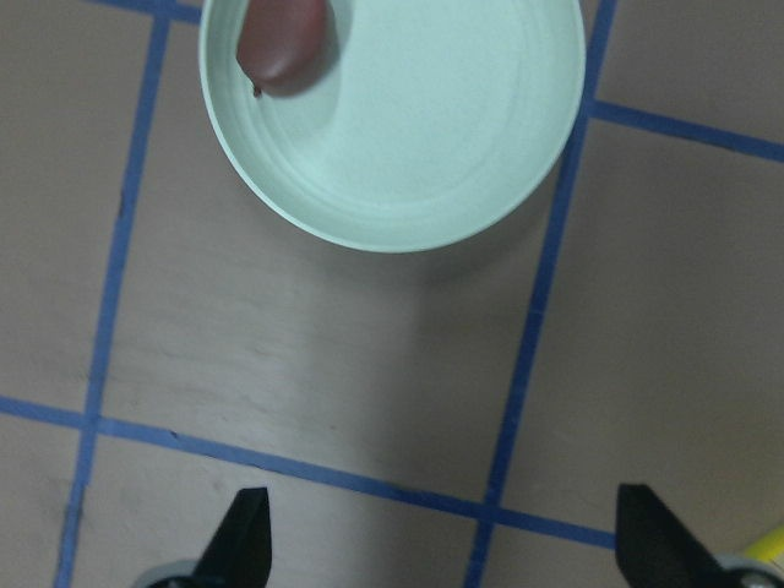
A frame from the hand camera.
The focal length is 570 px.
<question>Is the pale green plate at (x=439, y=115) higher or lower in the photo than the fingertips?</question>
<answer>Higher.</answer>
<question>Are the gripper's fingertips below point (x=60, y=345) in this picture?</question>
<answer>Yes.</answer>
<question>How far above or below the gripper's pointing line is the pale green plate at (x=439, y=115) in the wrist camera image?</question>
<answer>Up: 14.1 centimeters.</answer>
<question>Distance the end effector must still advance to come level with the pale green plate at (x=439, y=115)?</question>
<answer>Roughly 17.0 centimeters.</answer>
